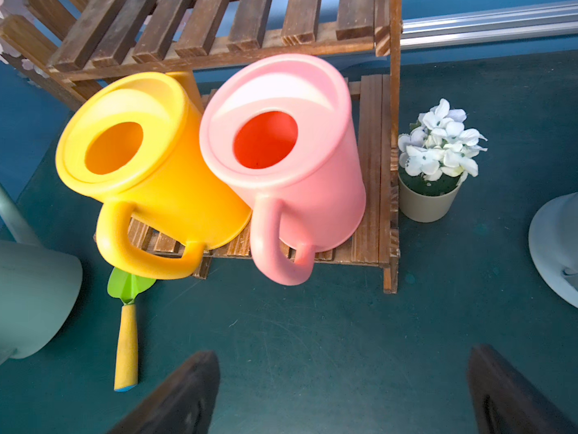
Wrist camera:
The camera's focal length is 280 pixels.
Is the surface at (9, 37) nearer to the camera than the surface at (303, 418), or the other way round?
surface at (9, 37)

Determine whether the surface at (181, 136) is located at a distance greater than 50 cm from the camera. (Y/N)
N

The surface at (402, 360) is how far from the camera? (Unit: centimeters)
32.0

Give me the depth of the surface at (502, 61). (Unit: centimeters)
44.8

